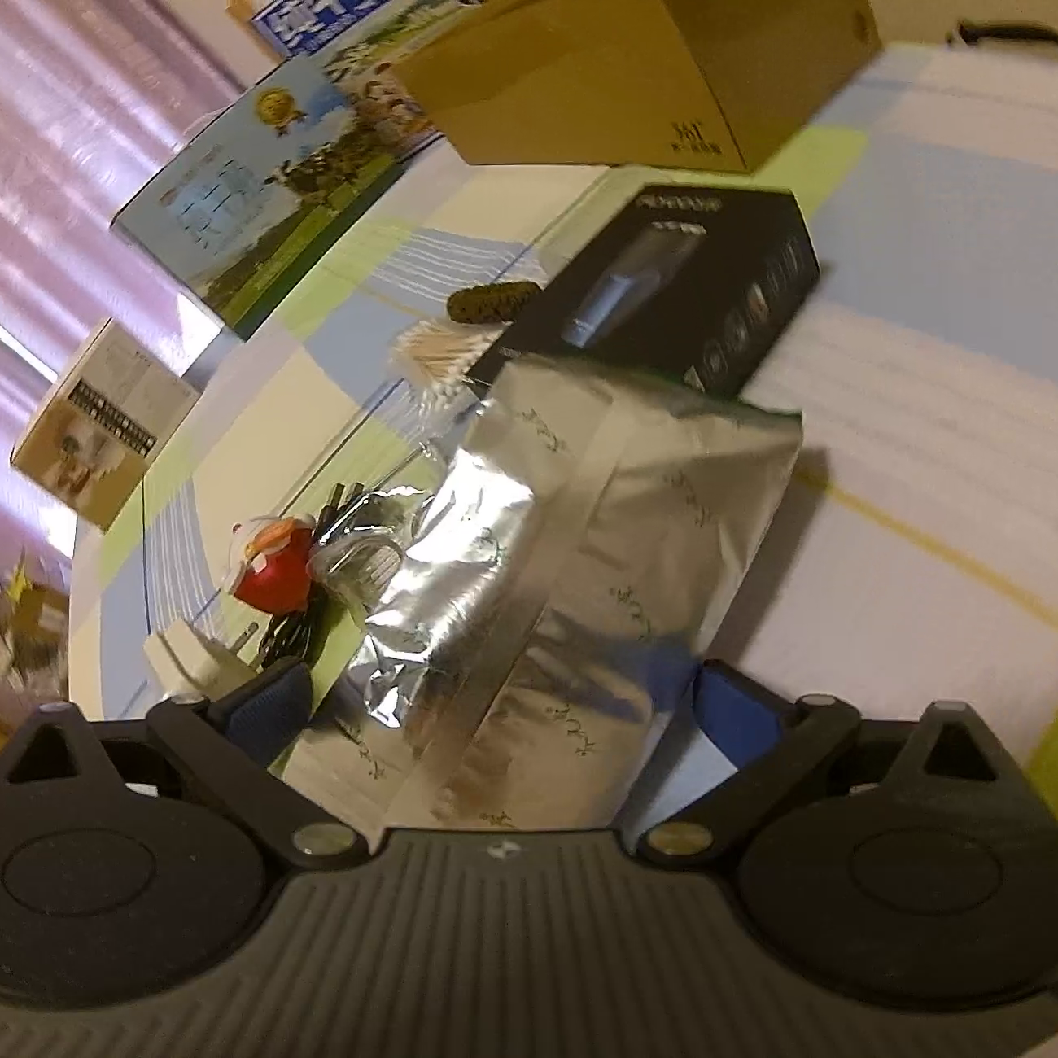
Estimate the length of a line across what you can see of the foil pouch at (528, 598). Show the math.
Actual span ≈ 7.2 cm
Edges: (413, 537), (688, 683)
Span in pixels = √((688 - 413)² + (683 - 537)²) = 311 px
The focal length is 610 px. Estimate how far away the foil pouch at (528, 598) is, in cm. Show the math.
Distance from the camera = focal length × actual span / span in pixels = 610 × 7.2 / 311 = 14.1 cm
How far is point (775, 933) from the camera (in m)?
0.043
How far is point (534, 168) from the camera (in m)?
0.434
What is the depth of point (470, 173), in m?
0.510
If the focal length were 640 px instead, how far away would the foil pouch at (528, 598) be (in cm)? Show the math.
Distance from the camera = focal length × actual span / span in pixels = 640 × 7.2 / 311 = 14.8 cm
